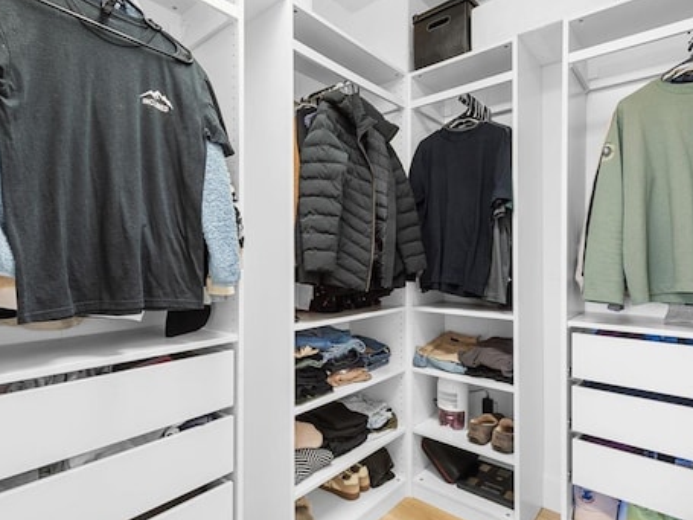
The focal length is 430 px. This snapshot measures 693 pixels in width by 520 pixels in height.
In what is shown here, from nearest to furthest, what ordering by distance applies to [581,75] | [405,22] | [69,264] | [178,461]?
1. [69,264]
2. [178,461]
3. [581,75]
4. [405,22]

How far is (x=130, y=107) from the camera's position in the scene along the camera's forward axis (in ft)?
3.33

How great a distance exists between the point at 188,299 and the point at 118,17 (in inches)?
28.5

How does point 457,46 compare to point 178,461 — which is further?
point 457,46

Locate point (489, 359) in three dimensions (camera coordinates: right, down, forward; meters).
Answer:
(0.60, 0.42, 1.81)

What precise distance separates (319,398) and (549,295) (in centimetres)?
118

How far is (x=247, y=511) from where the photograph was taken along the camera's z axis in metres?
1.62

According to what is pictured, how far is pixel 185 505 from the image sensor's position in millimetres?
1126

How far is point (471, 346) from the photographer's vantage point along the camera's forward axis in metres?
2.01

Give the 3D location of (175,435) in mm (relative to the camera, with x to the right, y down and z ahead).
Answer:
(-443, 453, 1111)

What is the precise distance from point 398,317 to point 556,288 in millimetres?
744

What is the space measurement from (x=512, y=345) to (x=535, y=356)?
10 centimetres

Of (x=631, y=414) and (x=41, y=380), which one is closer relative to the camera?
(x=41, y=380)

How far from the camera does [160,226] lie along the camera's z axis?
107cm

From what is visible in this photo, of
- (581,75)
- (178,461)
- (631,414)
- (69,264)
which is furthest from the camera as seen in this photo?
(581,75)

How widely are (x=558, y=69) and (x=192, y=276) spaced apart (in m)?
1.84

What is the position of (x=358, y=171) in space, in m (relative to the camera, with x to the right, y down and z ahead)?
(0.05, -0.35, 1.66)

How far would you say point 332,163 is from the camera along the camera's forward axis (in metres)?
1.49

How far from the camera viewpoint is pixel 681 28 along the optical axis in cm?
135

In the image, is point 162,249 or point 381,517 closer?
point 162,249

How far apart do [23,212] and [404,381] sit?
1670 mm

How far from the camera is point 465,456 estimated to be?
80.7 inches

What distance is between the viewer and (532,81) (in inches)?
71.9
